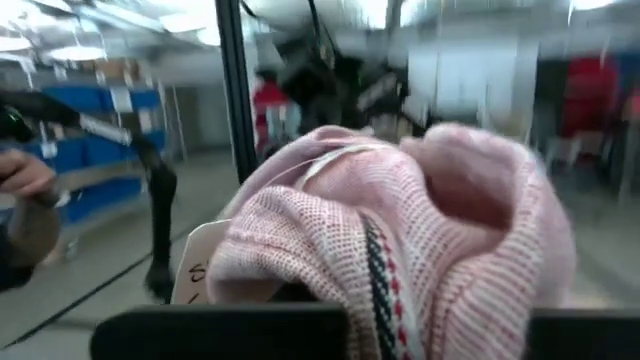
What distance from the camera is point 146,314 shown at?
1.42 inches

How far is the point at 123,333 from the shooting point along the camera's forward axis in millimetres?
37

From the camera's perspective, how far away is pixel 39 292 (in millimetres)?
2598

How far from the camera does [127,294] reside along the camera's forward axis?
247.4cm

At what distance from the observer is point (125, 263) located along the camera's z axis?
3.037m

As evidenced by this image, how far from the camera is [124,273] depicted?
9.302 feet

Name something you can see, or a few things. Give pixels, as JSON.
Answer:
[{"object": "white tag", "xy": [195, 265]}]

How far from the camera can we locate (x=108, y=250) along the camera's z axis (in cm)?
339.3

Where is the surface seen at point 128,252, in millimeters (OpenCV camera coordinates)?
(-1975, 723, 3301)

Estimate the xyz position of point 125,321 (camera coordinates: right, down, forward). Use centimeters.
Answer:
(-2.2, 1.6, 3.6)

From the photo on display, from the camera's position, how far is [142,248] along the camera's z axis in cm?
336.3
